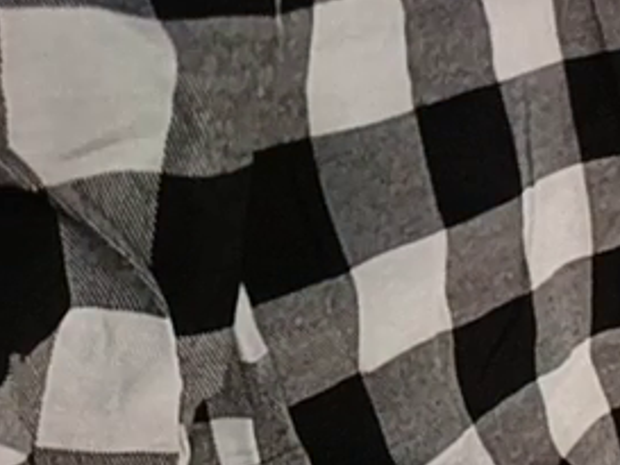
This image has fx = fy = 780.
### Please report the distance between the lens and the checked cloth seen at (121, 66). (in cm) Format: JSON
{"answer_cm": 15}

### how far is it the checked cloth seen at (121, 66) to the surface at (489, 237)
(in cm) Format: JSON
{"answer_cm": 15}

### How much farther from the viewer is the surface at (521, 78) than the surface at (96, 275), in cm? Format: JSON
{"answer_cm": 10}

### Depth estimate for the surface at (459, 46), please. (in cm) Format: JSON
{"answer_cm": 24}

